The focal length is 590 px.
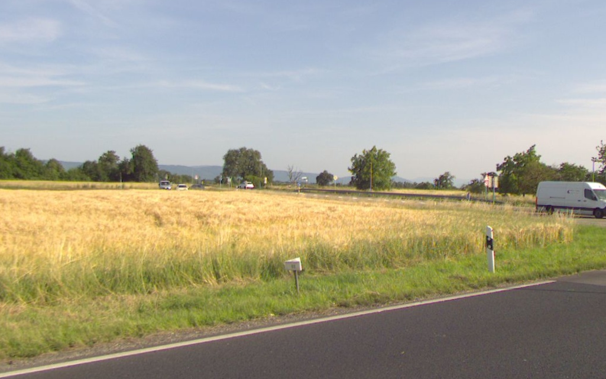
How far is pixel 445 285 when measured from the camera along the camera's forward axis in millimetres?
9603

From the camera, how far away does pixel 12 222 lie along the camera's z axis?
54.4 ft

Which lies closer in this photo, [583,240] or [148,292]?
[148,292]

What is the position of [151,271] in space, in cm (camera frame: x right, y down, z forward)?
(-259, 135, 1008)

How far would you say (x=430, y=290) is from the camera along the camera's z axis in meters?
9.21

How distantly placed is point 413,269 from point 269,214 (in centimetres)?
1112

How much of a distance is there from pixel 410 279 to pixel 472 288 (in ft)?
3.41

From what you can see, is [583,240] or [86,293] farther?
[583,240]

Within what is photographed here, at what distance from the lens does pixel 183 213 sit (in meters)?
22.6

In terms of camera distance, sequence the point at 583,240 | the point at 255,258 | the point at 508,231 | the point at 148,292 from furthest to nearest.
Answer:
the point at 583,240 → the point at 508,231 → the point at 255,258 → the point at 148,292

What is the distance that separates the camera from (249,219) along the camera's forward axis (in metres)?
21.9

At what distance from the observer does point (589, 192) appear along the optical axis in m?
42.9

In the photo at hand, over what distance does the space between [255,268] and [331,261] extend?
2113 millimetres

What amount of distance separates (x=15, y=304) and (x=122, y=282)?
1.67 m

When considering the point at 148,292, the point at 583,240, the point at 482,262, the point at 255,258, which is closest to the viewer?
the point at 148,292

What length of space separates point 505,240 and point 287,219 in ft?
26.8

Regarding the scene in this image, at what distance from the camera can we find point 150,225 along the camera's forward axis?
64.3 ft

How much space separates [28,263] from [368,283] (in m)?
5.81

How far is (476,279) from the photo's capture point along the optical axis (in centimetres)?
1020

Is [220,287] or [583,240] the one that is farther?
[583,240]

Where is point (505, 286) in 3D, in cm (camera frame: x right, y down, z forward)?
(350, 161, 1007)

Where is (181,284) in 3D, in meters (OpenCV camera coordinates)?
(-2.08, 1.57, 10.07)

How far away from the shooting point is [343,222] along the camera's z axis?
22.0m
